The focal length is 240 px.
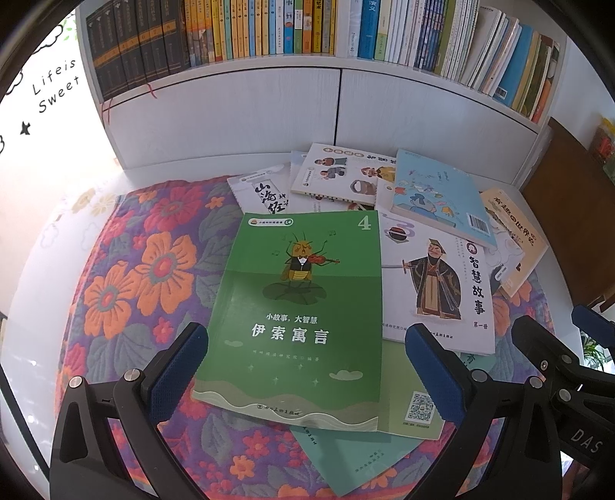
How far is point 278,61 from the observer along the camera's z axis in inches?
10.86

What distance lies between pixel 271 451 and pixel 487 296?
28.5cm

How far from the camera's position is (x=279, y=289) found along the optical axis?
23.2cm

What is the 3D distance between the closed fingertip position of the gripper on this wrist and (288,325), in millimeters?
85

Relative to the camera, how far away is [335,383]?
17.3 cm

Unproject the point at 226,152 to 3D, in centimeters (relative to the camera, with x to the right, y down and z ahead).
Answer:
(-15.5, -20.7, 42.3)

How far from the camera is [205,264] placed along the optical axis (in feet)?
0.873

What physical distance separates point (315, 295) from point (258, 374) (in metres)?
0.090

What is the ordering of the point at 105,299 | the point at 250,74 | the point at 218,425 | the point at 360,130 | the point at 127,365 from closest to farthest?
the point at 218,425
the point at 127,365
the point at 105,299
the point at 250,74
the point at 360,130

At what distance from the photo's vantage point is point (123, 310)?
0.225m

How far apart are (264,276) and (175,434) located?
19.4 centimetres

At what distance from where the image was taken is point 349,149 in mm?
405

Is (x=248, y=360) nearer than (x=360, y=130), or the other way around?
(x=248, y=360)

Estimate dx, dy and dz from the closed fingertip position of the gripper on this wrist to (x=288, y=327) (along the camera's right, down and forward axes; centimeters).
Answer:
(-1.5, 2.9, 7.7)

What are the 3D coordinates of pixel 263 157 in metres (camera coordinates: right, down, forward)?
(-0.077, -0.185, 0.412)

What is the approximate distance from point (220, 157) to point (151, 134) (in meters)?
0.166

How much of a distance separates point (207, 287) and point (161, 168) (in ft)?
1.081

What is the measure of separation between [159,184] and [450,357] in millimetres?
463

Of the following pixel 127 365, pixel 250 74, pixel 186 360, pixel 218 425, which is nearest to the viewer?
pixel 186 360

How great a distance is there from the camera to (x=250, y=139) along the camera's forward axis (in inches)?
15.76

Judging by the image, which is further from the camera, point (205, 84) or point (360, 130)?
point (360, 130)

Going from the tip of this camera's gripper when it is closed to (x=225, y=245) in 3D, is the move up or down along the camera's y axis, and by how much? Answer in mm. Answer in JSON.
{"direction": "up", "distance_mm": 48}

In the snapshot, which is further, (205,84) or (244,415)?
(205,84)

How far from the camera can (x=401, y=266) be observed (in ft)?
0.785

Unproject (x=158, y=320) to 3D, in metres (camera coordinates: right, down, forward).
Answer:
(-0.164, 0.072, 0.224)

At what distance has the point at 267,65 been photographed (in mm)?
281

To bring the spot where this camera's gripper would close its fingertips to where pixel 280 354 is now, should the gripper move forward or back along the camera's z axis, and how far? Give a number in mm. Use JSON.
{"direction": "forward", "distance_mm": 64}
